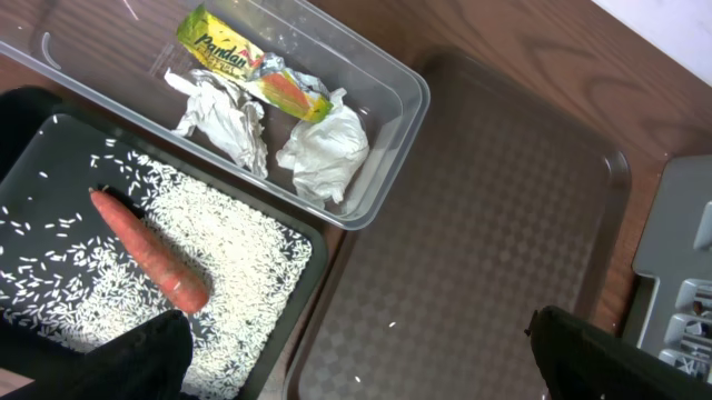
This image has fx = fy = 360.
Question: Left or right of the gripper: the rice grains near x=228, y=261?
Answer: Should be left.

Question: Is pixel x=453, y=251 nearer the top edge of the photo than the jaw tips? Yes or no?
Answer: Yes.

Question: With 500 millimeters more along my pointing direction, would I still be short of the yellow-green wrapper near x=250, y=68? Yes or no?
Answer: No.

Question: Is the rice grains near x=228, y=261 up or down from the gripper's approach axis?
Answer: In the gripper's own frame, pointing straight at the rice grains near x=228, y=261 requires the gripper to move down.

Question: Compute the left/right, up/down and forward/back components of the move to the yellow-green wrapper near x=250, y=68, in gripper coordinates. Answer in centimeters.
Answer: Shift 9.4 centimeters to the left, 3.8 centimeters up and 26.1 centimeters forward.

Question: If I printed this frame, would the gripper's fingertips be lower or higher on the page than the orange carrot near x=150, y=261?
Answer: In the frame, the gripper's fingertips appear lower than the orange carrot near x=150, y=261.

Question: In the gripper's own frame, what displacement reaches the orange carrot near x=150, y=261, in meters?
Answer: In the end effector's own frame, reaching the orange carrot near x=150, y=261 takes a move of 0.168 meters to the left, 0.100 meters down and 0.168 meters forward.

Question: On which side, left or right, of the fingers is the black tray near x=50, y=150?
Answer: Left.

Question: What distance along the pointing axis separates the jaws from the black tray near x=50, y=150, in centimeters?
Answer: 21.1 centimeters along the approach axis.

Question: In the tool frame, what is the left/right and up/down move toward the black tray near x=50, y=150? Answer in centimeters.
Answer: The in-plane displacement from the gripper axis to the black tray near x=50, y=150 amounts to 25.3 centimeters to the left and 2.0 centimeters down.

